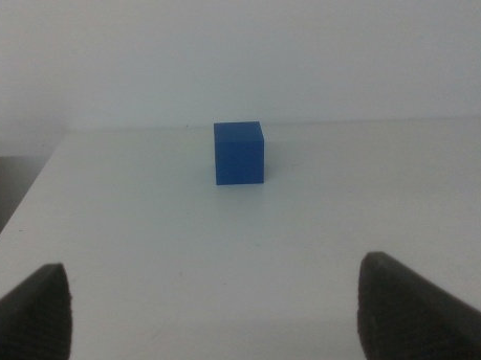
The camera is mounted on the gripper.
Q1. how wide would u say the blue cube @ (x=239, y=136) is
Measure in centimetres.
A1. 4.9 centimetres

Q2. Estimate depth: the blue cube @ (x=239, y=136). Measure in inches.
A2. Maybe 19.3 inches.

